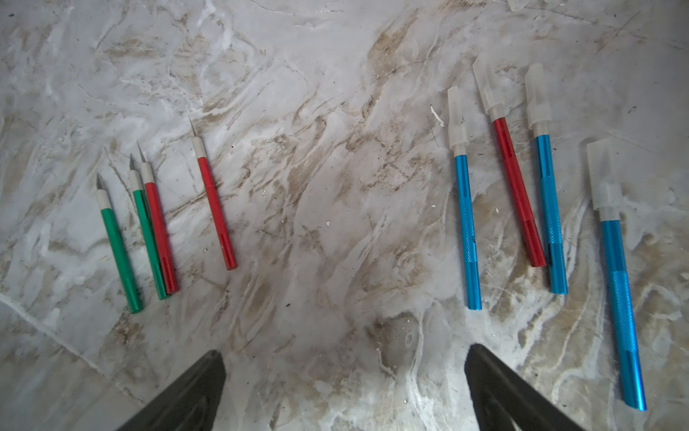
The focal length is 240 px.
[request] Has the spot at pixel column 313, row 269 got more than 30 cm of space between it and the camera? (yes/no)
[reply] no
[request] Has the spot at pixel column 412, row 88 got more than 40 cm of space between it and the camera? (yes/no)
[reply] no
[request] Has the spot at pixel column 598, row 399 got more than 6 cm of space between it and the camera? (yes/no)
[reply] yes
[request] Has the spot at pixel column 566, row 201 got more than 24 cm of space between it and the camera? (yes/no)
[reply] no
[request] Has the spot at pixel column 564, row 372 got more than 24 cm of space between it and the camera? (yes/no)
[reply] no
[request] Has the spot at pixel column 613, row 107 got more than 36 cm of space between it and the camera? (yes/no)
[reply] no
